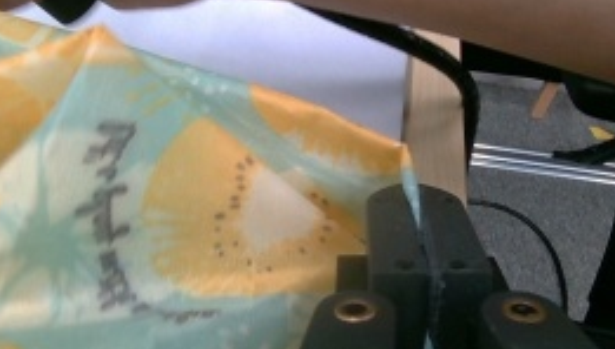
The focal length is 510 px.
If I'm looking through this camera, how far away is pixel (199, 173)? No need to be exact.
13 cm
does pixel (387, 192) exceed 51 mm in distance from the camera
yes
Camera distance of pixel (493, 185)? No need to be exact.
122 cm
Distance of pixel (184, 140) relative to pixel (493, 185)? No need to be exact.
119 cm
